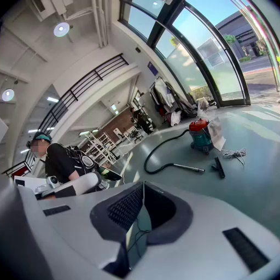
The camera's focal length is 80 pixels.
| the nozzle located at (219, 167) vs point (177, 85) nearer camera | The nozzle located at (219, 167). |
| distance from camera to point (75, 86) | 2.54 meters. |
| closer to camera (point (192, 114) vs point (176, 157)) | Point (176, 157). |
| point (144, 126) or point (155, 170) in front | Point (155, 170). |
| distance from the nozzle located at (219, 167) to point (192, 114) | 1.83 meters. |
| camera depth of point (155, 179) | 1.23 meters. |
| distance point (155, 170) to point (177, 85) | 2.57 meters. |
